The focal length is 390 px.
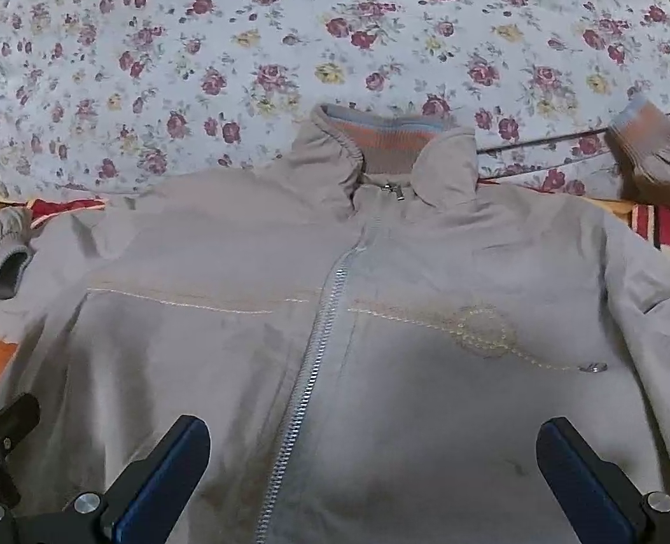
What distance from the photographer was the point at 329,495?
0.140 meters

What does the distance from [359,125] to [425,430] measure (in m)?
0.259

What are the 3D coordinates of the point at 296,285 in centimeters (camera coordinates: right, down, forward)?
(-2.4, 0.9, 24.2)

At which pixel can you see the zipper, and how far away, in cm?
[313,352], 19.7 cm

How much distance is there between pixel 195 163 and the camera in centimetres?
38.2

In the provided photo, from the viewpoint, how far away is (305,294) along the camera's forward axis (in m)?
0.227

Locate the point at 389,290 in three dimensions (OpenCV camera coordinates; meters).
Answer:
(0.031, 0.011, 0.224)

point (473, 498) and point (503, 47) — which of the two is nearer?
point (473, 498)

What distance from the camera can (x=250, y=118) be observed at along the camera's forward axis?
1.168 feet

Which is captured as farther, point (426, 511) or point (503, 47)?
point (503, 47)

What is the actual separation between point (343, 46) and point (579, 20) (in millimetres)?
250

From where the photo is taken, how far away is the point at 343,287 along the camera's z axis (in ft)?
0.742

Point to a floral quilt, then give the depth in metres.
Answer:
[363,28], 0.324 metres

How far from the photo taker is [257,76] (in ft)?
1.133

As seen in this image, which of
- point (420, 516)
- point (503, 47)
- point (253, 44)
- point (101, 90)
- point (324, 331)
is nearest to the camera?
point (420, 516)

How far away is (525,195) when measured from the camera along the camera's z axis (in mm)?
290

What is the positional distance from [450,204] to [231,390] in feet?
0.664

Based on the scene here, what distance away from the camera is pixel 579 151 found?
30.6 centimetres

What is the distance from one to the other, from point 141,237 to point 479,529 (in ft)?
1.045

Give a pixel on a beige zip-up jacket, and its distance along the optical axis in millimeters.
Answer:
(396,378), 183 millimeters
